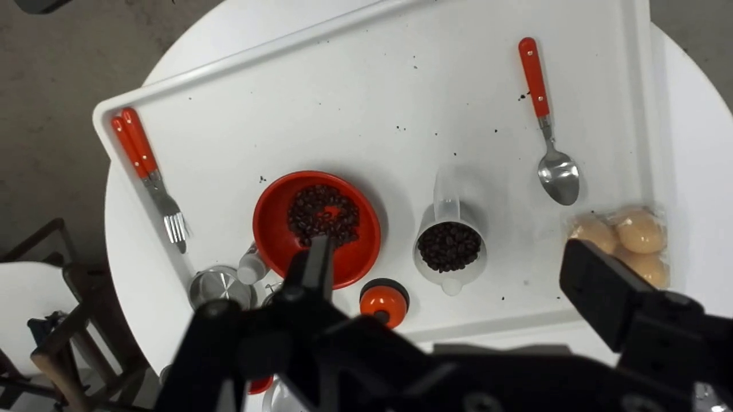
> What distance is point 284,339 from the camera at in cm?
11 centimetres
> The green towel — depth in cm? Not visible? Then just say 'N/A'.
N/A
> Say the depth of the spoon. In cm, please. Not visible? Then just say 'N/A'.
49 centimetres
